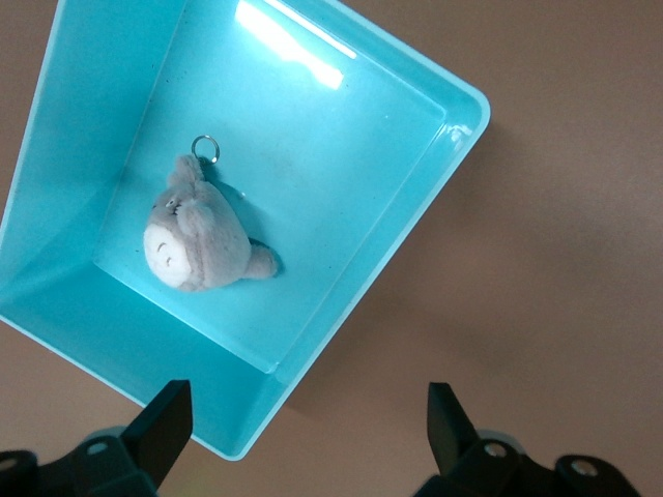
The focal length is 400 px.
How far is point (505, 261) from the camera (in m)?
0.336
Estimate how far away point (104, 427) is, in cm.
48.5
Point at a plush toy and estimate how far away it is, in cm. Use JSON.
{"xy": [199, 249], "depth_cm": 29.6}
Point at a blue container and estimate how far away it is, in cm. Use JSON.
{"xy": [342, 129], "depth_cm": 32.1}
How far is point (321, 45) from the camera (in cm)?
30.4
